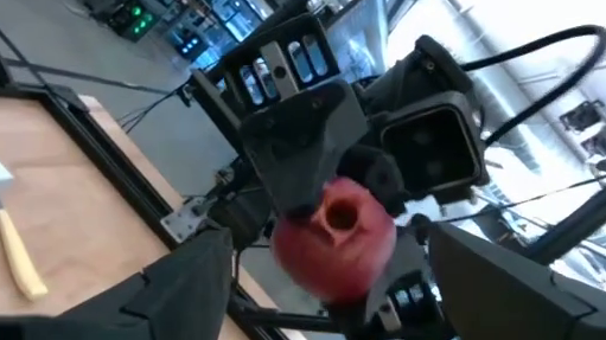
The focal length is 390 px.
Q: In terms of distance from the camera, by what margin does the spot at <5, 37> exceed the pale-handled knife at <16, 249>? Tell me briefly.
A: Close to 2036 mm.
Q: More than 200 mm between the camera and the ball at <332, 239>?
A: No
Q: Ranking the spot at <386, 76> and the spot at <402, 124> by distance from the camera, which comes out farther? Tell me briefly.
A: The more distant is the spot at <386, 76>.
Q: More than 1900 mm between the camera and the spot at <552, 117>?
A: Yes
